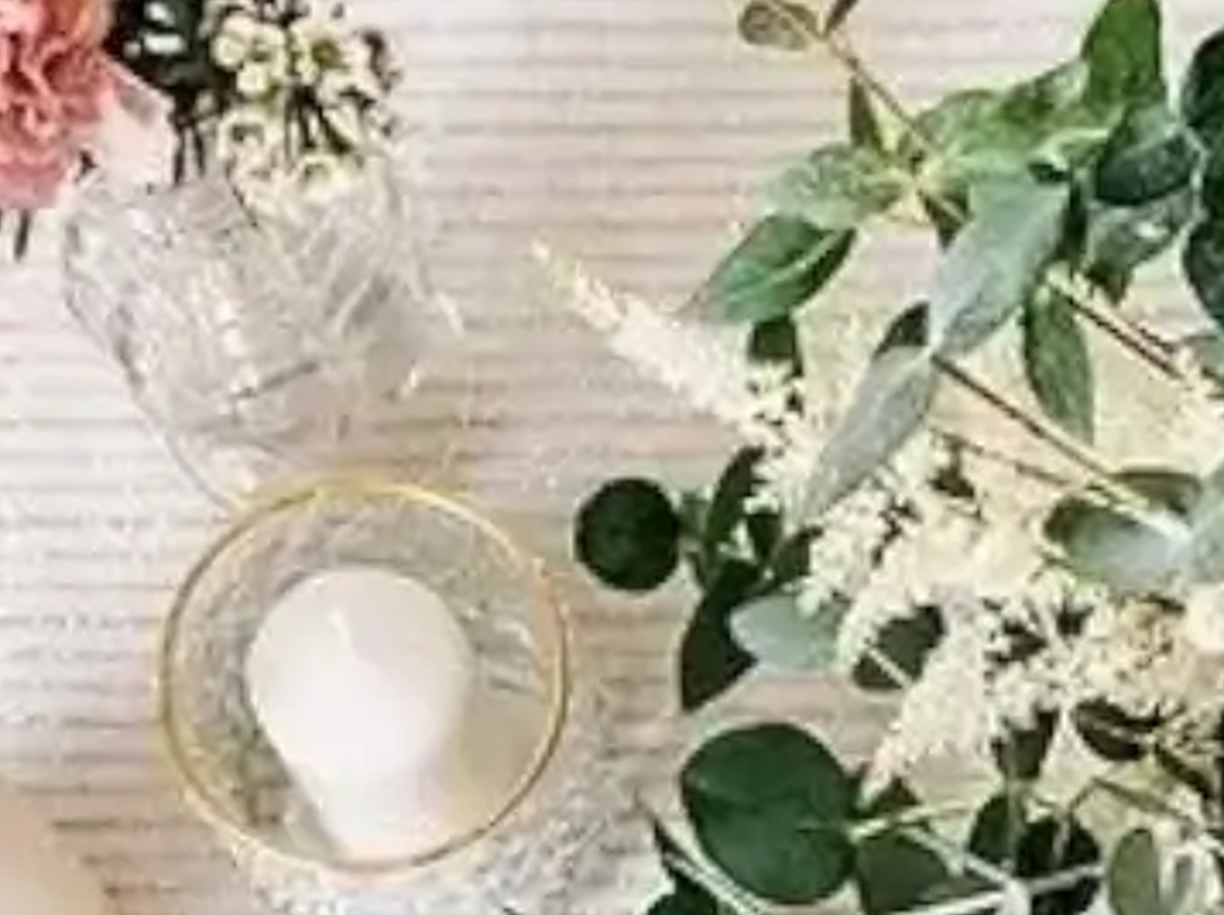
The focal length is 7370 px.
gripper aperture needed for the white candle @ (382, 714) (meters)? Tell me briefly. Around 0.04 m across.
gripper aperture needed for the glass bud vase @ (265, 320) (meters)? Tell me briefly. Around 0.07 m across.
